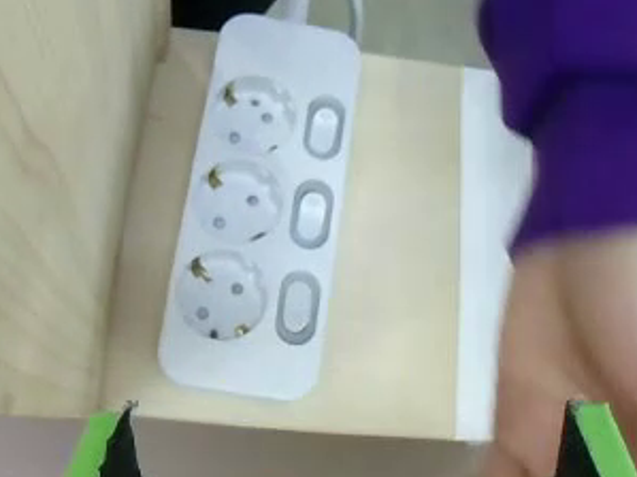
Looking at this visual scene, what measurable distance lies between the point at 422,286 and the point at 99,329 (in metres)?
0.159

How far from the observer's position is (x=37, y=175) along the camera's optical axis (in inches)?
7.06

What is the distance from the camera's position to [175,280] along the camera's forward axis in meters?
0.338

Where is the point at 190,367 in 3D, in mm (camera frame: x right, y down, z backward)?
(-53, 53, -315)

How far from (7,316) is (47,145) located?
0.143 feet

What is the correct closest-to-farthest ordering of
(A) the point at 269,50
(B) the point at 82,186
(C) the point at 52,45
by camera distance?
(C) the point at 52,45 < (B) the point at 82,186 < (A) the point at 269,50

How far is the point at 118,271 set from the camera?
0.361 metres

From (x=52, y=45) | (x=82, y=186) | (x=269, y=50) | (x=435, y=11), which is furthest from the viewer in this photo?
(x=435, y=11)

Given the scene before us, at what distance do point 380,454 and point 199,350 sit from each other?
140 millimetres

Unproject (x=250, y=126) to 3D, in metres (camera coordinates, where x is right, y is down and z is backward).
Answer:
(-0.032, -0.052, -0.355)

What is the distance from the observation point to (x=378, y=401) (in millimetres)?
366

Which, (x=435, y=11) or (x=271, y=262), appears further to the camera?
(x=435, y=11)

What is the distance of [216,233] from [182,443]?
12.1 cm

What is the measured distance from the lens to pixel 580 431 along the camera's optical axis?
12.3cm

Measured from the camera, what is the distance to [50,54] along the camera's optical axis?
0.554 feet

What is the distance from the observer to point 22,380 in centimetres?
19.5

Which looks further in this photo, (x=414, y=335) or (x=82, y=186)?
(x=414, y=335)

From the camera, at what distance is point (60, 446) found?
0.378 metres

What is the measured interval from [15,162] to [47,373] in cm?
9.6

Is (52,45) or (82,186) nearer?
(52,45)

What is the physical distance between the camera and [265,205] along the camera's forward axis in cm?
34.5

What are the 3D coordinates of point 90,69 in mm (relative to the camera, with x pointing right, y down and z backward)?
(-68, -50, -220)

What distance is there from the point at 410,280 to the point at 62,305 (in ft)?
0.633
